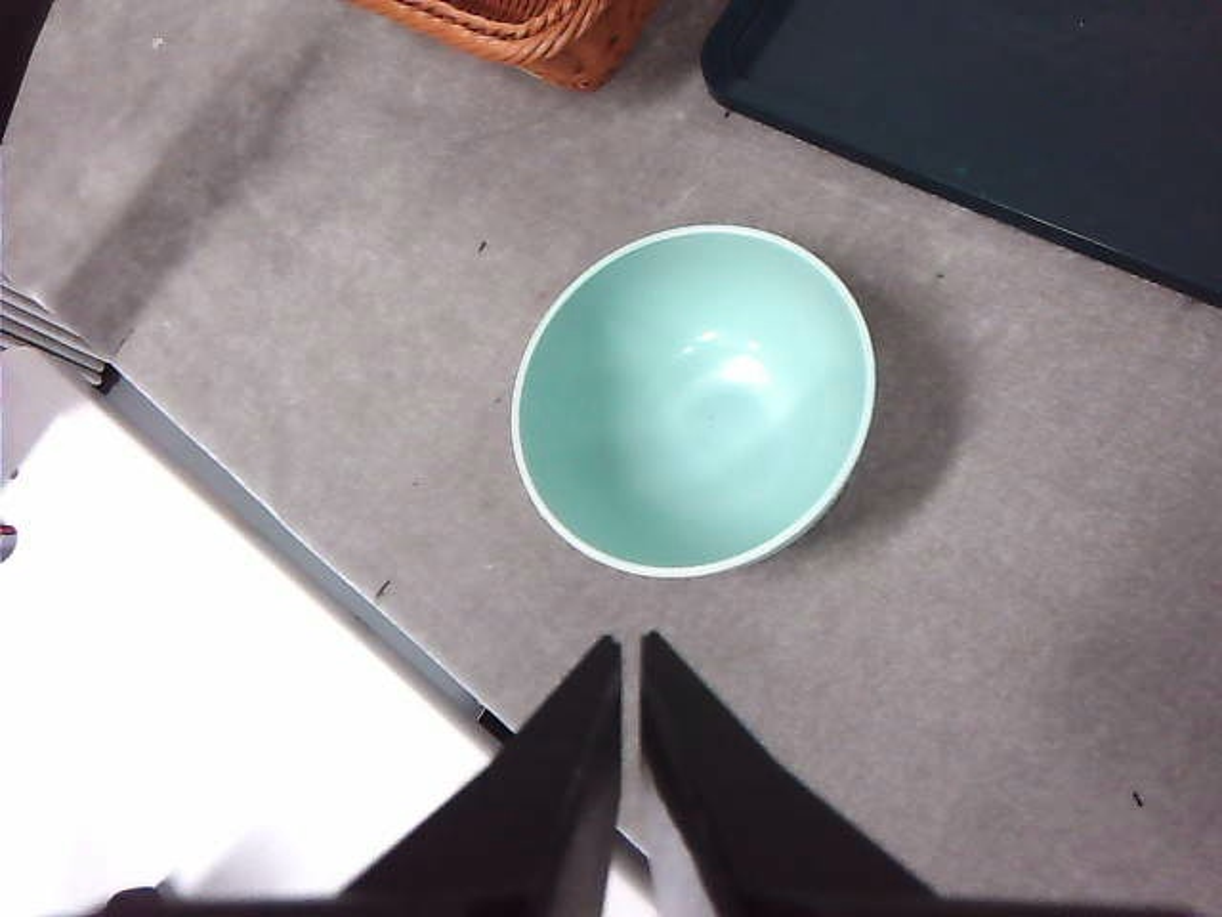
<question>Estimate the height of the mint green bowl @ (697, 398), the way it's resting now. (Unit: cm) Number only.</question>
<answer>4.6</answer>
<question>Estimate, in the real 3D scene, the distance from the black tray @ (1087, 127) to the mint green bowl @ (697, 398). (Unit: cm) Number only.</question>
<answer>16.8</answer>
